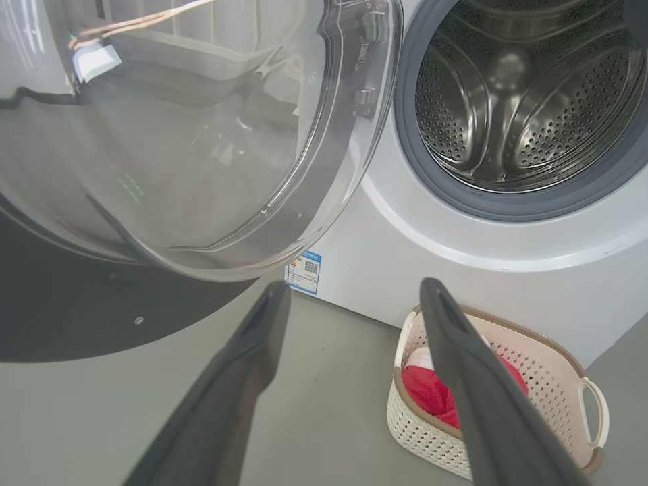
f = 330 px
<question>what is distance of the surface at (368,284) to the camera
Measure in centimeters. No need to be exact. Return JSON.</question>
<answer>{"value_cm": 60}</answer>
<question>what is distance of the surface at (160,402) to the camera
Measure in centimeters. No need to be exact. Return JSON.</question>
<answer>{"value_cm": 51}</answer>
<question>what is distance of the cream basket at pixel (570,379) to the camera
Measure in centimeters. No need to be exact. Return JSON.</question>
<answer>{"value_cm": 47}</answer>
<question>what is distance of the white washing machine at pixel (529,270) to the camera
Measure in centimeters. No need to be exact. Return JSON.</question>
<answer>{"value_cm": 46}</answer>
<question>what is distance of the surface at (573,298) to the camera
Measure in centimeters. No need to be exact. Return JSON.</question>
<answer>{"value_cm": 45}</answer>
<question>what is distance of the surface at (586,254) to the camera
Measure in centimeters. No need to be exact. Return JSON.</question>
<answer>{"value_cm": 42}</answer>
